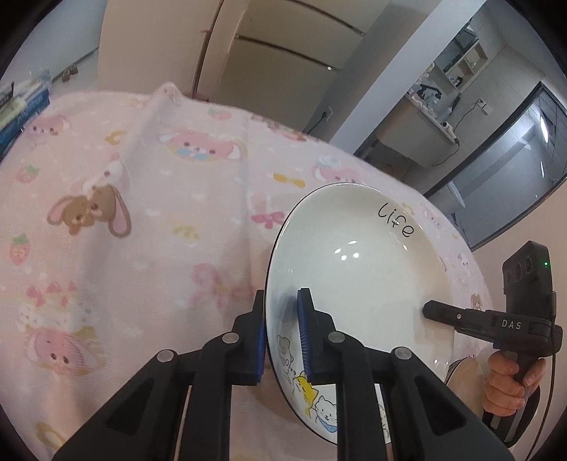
camera-to-point (295, 362) distance:
10.8 cm
camera-to-point (159, 172) distance:
15.2 cm
camera-to-point (120, 253) distance:
11.2 cm
camera-to-point (174, 177) distance:
15.6 cm
camera-to-point (171, 250) distance:
13.0 cm
camera-to-point (226, 110) distance:
23.1 cm
